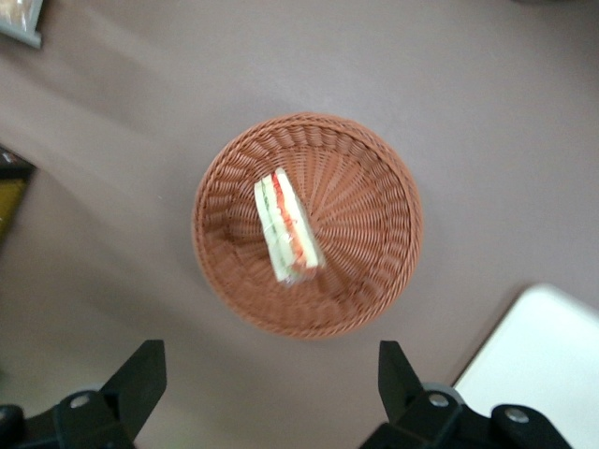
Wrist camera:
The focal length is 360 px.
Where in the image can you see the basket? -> (x=374, y=280)
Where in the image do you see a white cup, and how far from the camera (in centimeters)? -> Not visible
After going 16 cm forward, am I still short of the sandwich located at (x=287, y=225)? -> Yes
